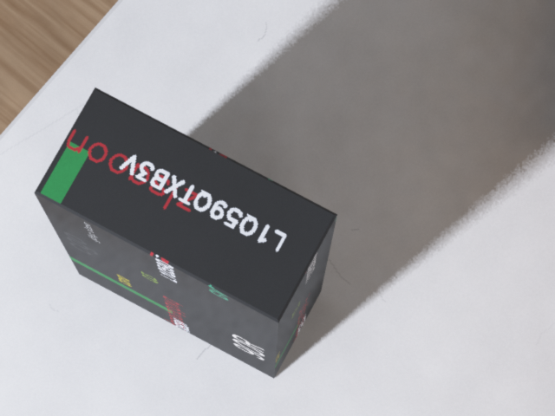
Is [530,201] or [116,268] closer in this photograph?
[116,268]

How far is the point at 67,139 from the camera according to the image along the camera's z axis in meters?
0.577

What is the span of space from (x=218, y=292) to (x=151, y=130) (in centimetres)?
5.5

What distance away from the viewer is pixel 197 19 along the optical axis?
743 mm

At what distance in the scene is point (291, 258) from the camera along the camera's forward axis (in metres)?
0.570

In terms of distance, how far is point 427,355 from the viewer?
2.351ft

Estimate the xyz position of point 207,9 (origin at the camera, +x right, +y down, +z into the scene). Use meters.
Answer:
(-0.028, -0.079, 0.744)

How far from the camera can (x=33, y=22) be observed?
1622 millimetres

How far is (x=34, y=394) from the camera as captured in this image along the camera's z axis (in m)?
0.712

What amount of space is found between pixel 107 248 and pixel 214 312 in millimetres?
43

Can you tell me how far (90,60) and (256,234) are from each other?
0.192 m

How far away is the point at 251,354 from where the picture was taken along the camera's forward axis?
67.6cm

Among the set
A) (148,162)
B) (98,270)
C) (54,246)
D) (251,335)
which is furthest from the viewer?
(54,246)

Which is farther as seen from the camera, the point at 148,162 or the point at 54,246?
the point at 54,246

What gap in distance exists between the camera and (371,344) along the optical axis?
717mm

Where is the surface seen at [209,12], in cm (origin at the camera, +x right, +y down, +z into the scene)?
(-2.7, -7.8, 74.4)
